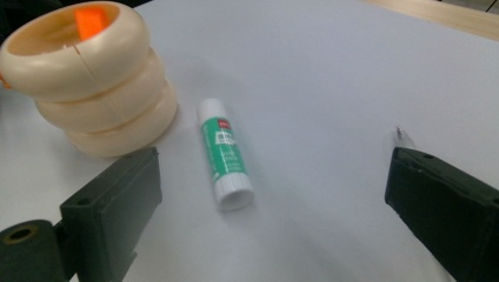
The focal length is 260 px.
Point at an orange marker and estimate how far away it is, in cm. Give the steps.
Pixel: (92, 24)
Opposite edges: (77, 25), (106, 17)
Span in pixels = √((106 - 77)² + (25 - 17)²) = 30 px
True span ≈ 2.3 cm
Depth = focal length · true span / span in pixels = 260 · 2.3 / 30 = 19.9 cm
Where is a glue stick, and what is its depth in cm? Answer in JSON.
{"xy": [231, 180], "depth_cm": 16.7}
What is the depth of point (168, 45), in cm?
35.0
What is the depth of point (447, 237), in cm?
7.0
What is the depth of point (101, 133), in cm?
19.9
